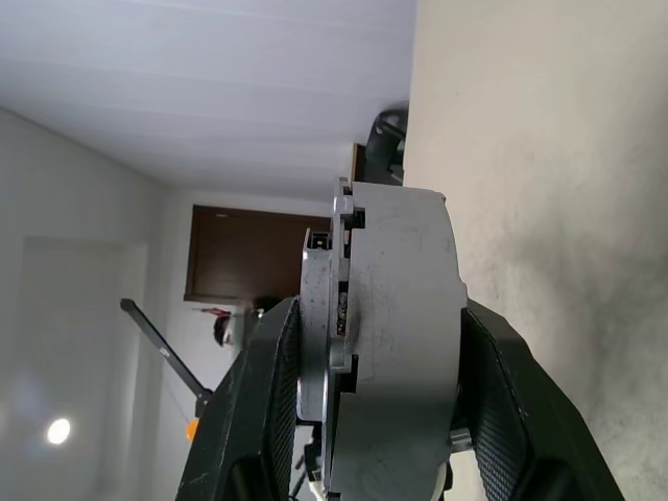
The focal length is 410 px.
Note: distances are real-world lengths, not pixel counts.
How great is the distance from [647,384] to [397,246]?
0.339 ft

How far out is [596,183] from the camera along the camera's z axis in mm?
168

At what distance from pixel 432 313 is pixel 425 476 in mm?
34

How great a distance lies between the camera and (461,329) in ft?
0.285

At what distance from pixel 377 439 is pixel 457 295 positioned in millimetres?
32

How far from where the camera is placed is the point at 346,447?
0.081 meters

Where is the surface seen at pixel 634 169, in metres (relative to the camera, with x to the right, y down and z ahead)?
(0.111, -0.029, 0.149)

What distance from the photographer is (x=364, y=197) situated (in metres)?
0.097

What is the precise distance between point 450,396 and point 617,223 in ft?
0.384

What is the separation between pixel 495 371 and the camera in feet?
0.233

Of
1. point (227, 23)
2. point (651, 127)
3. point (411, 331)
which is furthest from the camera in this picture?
point (227, 23)

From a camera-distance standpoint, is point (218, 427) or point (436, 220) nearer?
point (218, 427)

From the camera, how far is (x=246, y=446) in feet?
0.197

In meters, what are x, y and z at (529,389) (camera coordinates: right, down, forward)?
(0.033, 0.023, 0.067)

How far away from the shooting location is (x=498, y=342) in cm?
7.4

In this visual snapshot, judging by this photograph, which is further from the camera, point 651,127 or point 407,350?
point 651,127

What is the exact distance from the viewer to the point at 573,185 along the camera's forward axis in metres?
0.182

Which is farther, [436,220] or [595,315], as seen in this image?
[595,315]

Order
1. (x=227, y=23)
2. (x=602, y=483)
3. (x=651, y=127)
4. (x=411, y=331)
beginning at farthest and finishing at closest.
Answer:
(x=227, y=23)
(x=651, y=127)
(x=411, y=331)
(x=602, y=483)

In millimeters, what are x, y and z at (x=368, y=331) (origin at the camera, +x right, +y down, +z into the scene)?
(8, 16, 80)

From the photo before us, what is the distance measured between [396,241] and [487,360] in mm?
30

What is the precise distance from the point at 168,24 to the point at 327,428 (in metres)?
1.075

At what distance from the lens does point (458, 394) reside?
0.086 m
